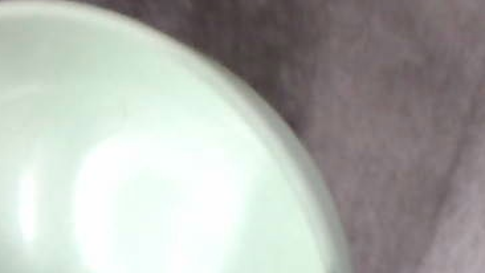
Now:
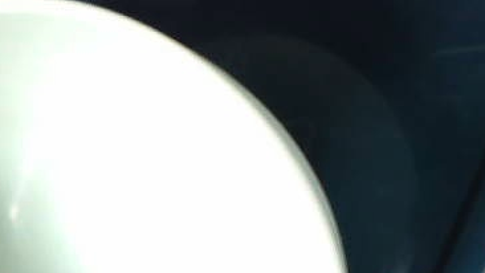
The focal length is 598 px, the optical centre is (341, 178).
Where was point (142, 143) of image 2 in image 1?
out of view
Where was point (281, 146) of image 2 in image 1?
moved
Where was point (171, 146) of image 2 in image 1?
out of view
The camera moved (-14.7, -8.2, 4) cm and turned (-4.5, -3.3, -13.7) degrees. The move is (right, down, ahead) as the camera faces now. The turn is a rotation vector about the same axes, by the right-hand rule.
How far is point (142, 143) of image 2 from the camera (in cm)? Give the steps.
Same point in image 1: out of view, so can't triangulate
Estimated depth ≈ 16.3 cm
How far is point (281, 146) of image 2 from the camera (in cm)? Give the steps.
Same point in image 1: it moved, so can't triangulate
Estimated depth ≈ 11.3 cm
